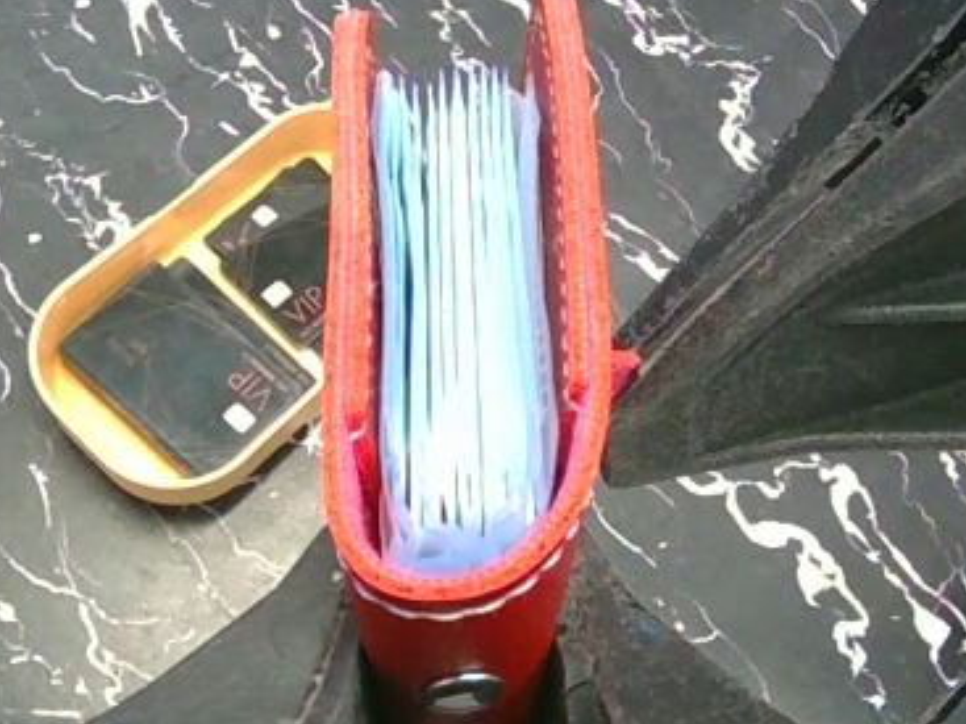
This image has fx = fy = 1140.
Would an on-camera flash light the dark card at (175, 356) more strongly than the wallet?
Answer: no
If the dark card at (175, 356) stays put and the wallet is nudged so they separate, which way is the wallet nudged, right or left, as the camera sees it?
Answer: right
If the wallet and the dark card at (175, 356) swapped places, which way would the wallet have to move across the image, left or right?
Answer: left
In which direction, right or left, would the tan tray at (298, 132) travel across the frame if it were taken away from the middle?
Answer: left
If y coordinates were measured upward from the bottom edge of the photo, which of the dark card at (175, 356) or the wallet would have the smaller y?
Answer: the wallet
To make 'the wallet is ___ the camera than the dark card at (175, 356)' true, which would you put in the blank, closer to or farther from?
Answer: closer to
